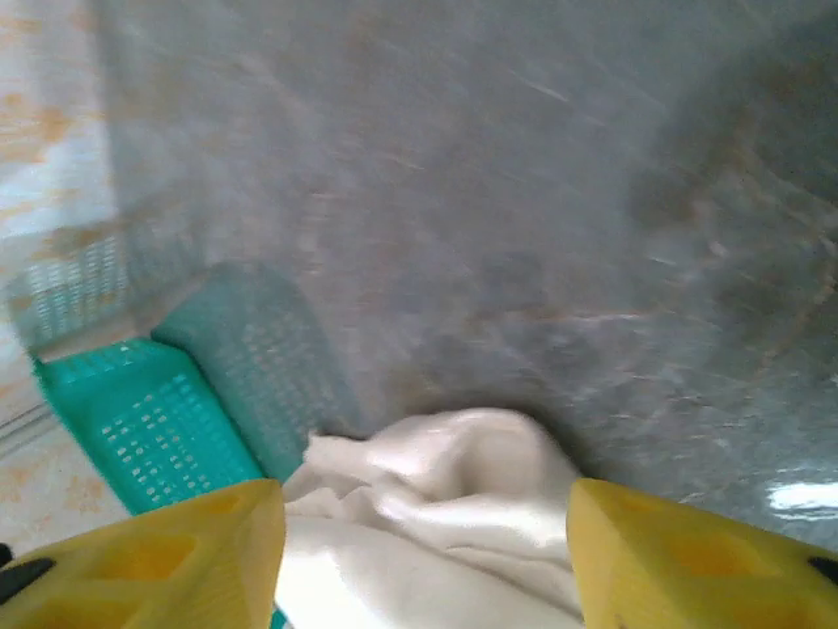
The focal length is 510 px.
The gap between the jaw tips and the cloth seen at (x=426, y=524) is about 96 mm.
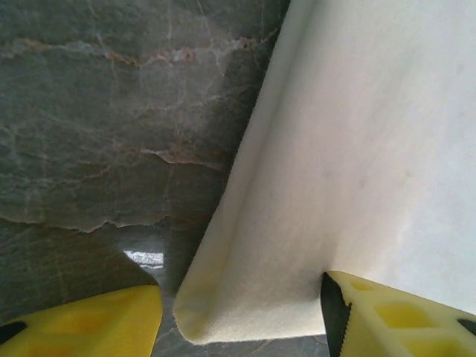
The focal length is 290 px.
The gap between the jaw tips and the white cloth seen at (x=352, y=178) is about 52 mm.
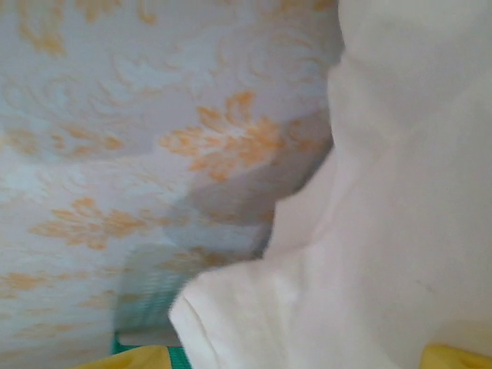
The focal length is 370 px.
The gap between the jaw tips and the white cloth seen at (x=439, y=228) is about 50 mm.
